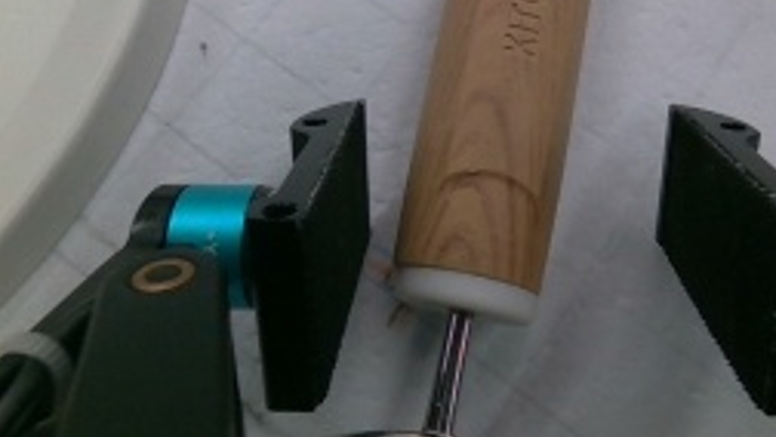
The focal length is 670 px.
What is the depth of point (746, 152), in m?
0.077
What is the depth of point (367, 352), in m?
0.104
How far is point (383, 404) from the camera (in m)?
0.102
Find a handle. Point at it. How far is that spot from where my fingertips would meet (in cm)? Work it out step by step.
Where the fingertips would meet: pixel (510, 169), depth ≈ 11.4 cm
Handle: pixel (500, 90), depth ≈ 9.8 cm
Ahead = object depth - fingertip depth = 9.8 - 11.4 = -1.6 cm
Right of the fingertips ≈ -0.3 cm
Down from the fingertips ≈ -1.3 cm
Distance = sqrt(ahead^2 + right^2 + down^2) = sqrt((-1.6)^2 + (-0.3)^2 + (-1.3)^2) = 2.1 cm
